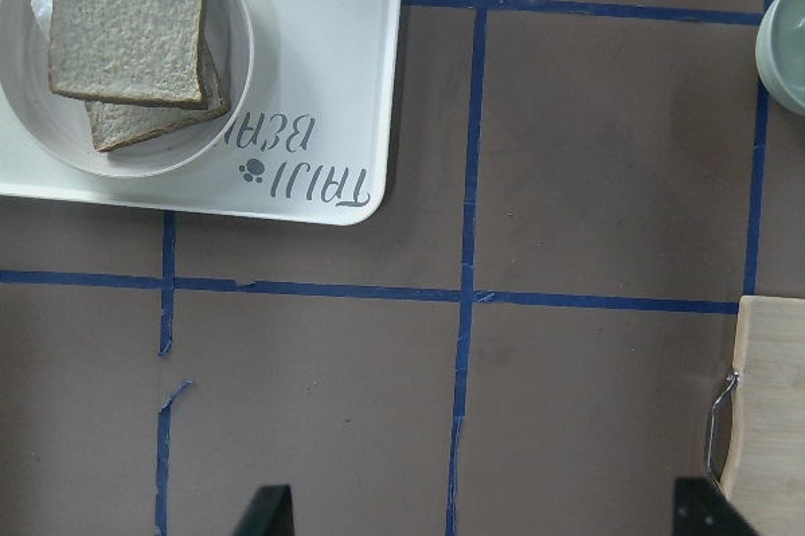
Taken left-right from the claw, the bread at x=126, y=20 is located 237mm left.
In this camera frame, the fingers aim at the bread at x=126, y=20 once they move up.
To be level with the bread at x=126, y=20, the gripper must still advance 321mm.
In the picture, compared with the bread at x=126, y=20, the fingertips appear lower.
